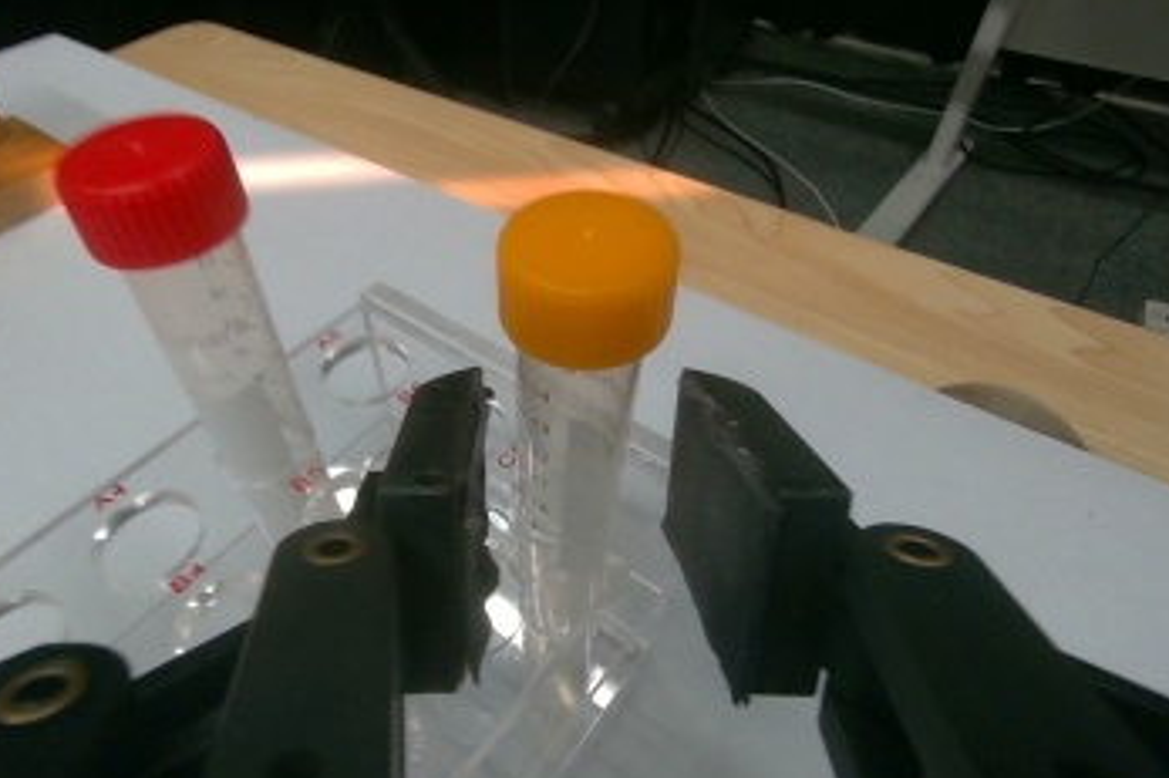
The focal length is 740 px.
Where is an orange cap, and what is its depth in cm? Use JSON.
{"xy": [584, 240], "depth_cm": 8.1}
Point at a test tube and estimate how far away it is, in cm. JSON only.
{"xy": [149, 183], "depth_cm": 8.4}
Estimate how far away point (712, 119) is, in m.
1.628
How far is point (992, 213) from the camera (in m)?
1.342
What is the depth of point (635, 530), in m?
0.195
